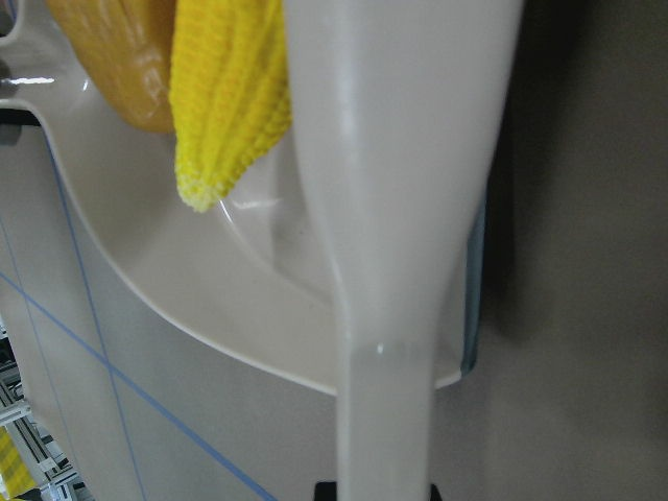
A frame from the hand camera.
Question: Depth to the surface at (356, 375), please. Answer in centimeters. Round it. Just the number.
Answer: 10

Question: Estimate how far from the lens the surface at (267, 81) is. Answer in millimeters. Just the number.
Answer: 125

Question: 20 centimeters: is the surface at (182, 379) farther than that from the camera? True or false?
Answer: True

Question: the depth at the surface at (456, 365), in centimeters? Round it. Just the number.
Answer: 16

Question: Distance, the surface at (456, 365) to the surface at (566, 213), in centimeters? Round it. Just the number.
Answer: 6

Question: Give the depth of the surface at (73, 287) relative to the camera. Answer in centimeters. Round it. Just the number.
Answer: 58

